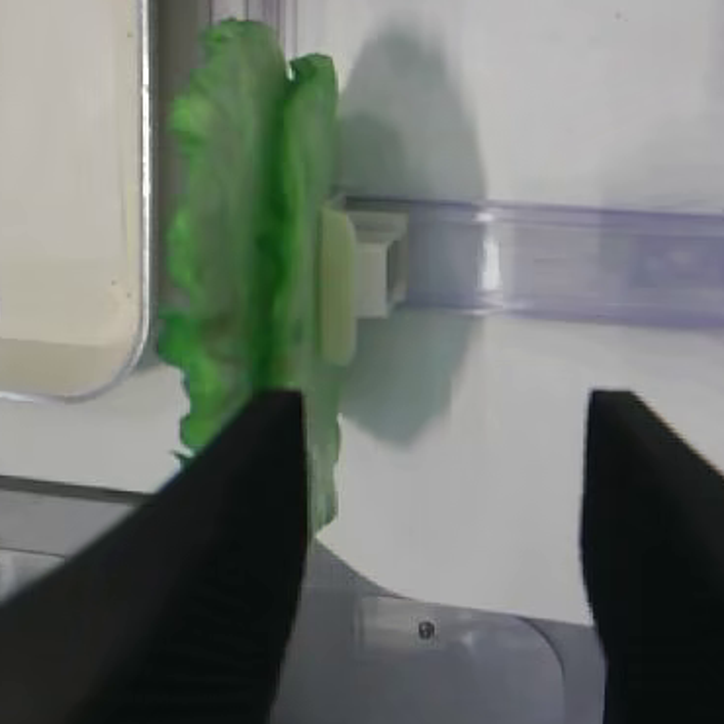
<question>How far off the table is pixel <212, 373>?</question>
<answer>Roughly 12.6 centimetres</answer>
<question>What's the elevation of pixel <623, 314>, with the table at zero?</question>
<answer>Roughly 0.0 centimetres</answer>
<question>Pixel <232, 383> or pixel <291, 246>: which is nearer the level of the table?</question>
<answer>Pixel <291, 246></answer>
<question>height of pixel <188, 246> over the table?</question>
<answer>Roughly 12.8 centimetres</answer>
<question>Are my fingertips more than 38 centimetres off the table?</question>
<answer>No</answer>
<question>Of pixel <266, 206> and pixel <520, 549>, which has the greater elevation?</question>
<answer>Pixel <266, 206></answer>
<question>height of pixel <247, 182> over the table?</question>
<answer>Roughly 10.5 centimetres</answer>
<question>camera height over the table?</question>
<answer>Roughly 28.1 centimetres</answer>
